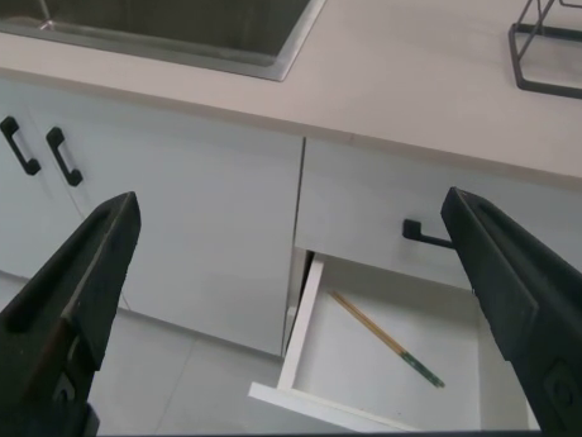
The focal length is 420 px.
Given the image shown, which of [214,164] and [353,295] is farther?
[353,295]

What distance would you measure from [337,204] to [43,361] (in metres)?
0.448

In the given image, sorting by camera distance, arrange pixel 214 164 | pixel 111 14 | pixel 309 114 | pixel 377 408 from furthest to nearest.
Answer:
pixel 111 14 → pixel 377 408 → pixel 214 164 → pixel 309 114

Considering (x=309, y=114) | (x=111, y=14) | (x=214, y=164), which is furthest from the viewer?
(x=111, y=14)

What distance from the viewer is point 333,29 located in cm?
54.1

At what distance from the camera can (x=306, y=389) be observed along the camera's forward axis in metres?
0.655

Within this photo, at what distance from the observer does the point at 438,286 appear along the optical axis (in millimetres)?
796

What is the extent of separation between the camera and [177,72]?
438mm

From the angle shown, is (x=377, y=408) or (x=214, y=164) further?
(x=377, y=408)

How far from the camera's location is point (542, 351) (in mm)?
88

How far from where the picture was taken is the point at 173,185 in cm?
55.6

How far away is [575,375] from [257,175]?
44.0cm

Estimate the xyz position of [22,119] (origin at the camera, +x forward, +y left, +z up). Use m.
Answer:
(0.528, 0.359, 0.132)

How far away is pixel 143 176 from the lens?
556 mm

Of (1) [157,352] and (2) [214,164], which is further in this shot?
(1) [157,352]

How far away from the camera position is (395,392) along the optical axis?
0.670m

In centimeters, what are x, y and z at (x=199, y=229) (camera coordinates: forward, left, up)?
(62.6, 14.2, -1.7)

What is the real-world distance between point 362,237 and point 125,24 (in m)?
0.674

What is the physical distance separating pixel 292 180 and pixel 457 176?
0.177 m

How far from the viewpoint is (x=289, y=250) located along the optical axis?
617mm

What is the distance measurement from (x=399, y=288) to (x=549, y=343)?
72.3cm

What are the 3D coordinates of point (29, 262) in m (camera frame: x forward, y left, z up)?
(0.882, 0.583, -0.098)

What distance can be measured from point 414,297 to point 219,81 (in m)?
0.540
